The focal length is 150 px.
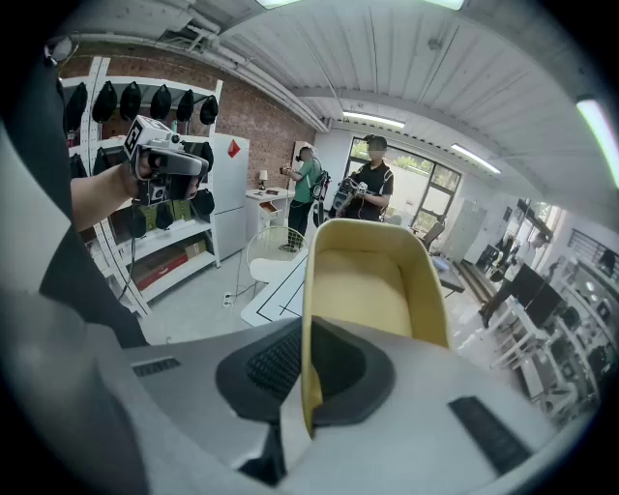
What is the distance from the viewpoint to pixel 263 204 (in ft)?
7.645

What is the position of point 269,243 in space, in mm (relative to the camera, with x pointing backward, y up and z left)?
(-2445, 36, 669)

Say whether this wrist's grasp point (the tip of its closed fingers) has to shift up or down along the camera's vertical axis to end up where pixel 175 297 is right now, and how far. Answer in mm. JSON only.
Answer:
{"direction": "down", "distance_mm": 488}

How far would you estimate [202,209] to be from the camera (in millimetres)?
1227

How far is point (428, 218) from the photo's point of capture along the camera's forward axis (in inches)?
146.70

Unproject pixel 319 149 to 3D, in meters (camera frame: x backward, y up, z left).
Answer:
(-4.041, 2.966, -0.343)

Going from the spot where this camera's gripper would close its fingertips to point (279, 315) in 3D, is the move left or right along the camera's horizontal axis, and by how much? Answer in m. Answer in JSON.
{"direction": "left", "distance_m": 0.104}

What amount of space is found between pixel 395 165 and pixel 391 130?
1029 millimetres

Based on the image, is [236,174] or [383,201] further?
[236,174]

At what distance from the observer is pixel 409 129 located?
97.60 inches

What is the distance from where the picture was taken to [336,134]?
3.705 meters

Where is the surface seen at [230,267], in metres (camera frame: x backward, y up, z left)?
(-1.749, -0.285, 1.005)

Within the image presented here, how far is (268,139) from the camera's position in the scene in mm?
2409

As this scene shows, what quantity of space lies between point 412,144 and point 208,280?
5.142 meters

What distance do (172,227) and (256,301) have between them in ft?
4.367

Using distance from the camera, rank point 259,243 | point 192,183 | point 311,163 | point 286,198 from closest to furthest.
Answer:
point 192,183, point 311,163, point 259,243, point 286,198

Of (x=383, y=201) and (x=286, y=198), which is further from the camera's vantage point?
(x=286, y=198)

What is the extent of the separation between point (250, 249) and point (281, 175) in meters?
2.064

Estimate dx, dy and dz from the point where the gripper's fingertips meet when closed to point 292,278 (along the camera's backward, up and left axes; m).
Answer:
(-0.593, -0.111, 0.071)

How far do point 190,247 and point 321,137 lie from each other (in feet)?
14.719

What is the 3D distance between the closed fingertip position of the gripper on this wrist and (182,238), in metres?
1.566

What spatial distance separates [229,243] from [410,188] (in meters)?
4.784

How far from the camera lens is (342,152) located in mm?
3856

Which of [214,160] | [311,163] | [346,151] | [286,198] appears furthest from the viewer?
[346,151]

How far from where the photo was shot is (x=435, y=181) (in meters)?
3.272

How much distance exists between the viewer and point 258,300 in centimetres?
55.0

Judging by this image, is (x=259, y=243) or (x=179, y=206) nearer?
(x=179, y=206)
